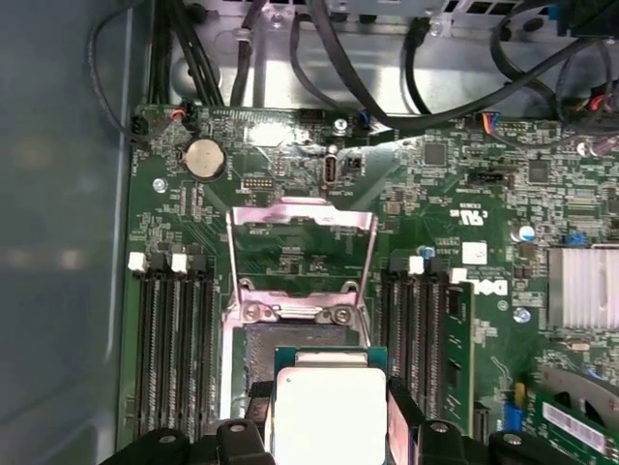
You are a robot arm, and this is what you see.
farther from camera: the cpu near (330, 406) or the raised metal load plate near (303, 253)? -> The raised metal load plate
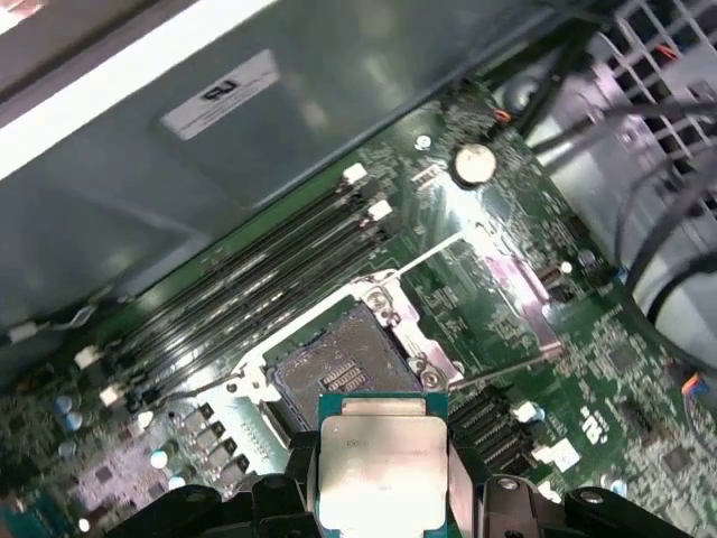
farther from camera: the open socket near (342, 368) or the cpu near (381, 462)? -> The open socket
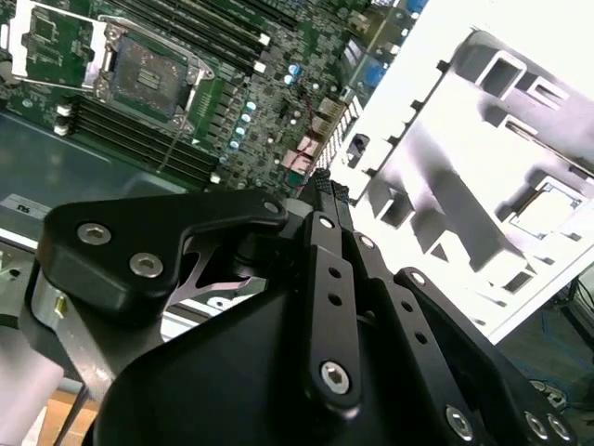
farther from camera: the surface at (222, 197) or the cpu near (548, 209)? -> The cpu near (548, 209)
